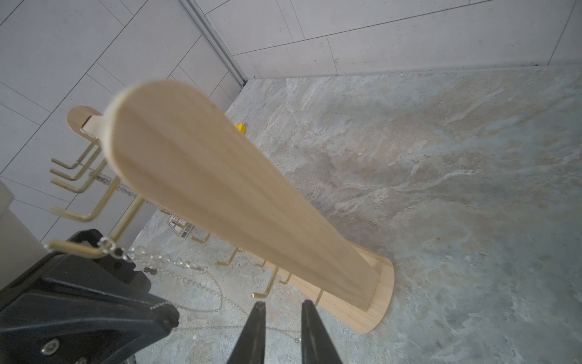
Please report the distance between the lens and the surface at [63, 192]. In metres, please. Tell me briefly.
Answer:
Roughly 0.563 m from the viewpoint.
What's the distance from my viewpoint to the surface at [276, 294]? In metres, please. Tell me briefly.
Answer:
Maybe 0.319 m.
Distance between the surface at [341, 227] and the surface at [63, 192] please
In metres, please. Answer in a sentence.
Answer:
They're about 0.740 m apart.
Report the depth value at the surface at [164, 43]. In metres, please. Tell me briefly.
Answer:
0.599 m.
